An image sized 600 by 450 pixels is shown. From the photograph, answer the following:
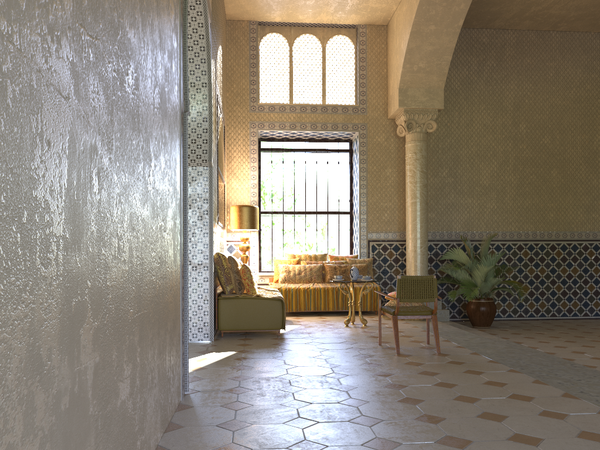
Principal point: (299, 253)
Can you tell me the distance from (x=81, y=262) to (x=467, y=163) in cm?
1391

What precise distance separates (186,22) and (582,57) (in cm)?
1363

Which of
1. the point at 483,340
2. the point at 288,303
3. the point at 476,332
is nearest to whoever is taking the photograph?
the point at 483,340

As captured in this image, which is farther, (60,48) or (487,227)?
(487,227)

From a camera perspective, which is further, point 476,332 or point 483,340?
point 476,332

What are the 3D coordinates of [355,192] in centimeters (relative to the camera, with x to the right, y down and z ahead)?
(160, -178, 1502)

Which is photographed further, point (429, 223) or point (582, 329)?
point (429, 223)

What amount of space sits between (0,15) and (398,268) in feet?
44.4

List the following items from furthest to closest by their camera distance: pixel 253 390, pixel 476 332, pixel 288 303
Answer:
pixel 288 303 > pixel 476 332 > pixel 253 390

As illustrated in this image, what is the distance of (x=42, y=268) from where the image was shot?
193 centimetres

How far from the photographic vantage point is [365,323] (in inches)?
437

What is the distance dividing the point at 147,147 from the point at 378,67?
476 inches

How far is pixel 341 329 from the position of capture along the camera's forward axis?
10.6 m

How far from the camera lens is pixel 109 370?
9.18 feet

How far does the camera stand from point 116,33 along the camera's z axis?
297 cm

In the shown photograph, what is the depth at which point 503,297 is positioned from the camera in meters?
14.8

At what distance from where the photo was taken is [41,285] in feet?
6.31

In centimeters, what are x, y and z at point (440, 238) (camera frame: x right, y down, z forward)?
(399, -43, 1469)

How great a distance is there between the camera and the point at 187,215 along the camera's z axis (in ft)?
18.8

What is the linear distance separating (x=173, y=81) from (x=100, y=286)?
3.00m

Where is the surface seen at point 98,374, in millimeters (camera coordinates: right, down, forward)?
(-1012, 602, 2601)

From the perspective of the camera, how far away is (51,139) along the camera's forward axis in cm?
202

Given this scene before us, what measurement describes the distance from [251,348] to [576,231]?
11.2 meters
